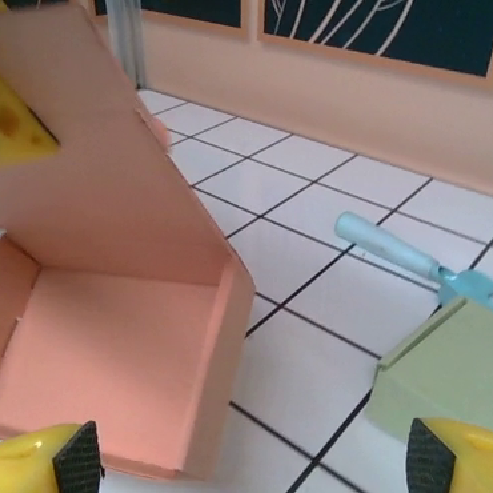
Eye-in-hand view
How far away from the fingertips is the box at (109, 357), in mm? No need to be exact. Format: JSON
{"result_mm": 210}
